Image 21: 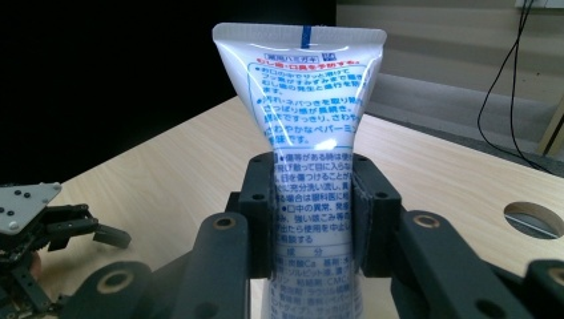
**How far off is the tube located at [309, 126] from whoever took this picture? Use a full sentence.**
From the viewpoint of this photo, the tube located at [309, 126] is 4 inches away.

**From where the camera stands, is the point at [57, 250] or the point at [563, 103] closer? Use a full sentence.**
In the comparison between the point at [57, 250] and the point at [563, 103], the closer to the camera is the point at [57, 250].

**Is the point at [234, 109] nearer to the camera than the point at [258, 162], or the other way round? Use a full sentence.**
Of the point at [234, 109] and the point at [258, 162], the one nearer the lens is the point at [258, 162].

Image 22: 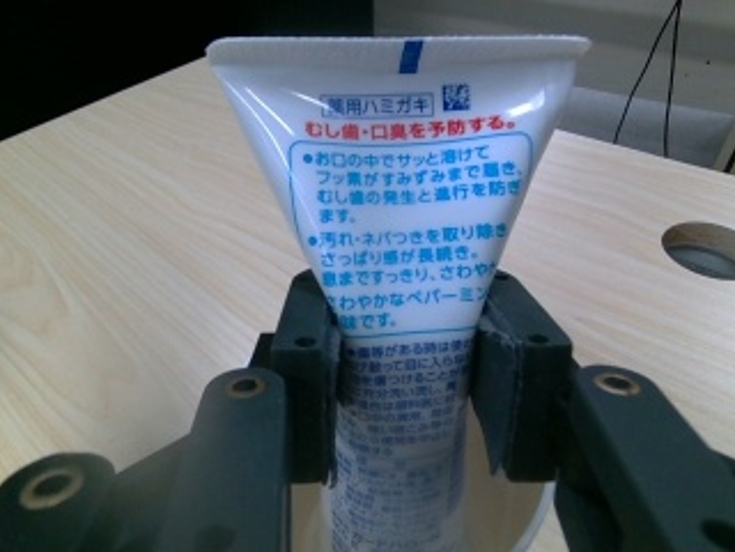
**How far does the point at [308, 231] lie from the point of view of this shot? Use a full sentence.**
In this image, the depth of the point at [308, 231] is roughly 3 inches.

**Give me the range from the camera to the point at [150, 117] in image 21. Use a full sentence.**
The scene depth at the point at [150, 117] in image 21 is 38 inches.

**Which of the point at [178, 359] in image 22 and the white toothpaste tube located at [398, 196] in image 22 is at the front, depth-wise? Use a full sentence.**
Comparing the point at [178, 359] in image 22 with the white toothpaste tube located at [398, 196] in image 22, the nearer to the camera is the white toothpaste tube located at [398, 196] in image 22.

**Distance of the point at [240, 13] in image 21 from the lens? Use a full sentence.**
From the look of it, the point at [240, 13] in image 21 is 42 inches from the camera.

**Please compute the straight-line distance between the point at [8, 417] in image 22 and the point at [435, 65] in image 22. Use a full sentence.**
The segment joining the point at [8, 417] in image 22 and the point at [435, 65] in image 22 has a length of 11 inches.

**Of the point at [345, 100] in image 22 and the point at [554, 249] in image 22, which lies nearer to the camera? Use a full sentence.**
From the camera's viewpoint, the closer of the point at [345, 100] in image 22 and the point at [554, 249] in image 22 is the point at [345, 100] in image 22.

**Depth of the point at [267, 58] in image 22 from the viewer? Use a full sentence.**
The photo places the point at [267, 58] in image 22 at a depth of 3 inches.

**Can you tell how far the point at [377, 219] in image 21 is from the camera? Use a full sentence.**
The depth of the point at [377, 219] in image 21 is 3 inches.

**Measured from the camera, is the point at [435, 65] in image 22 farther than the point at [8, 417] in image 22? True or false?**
False.

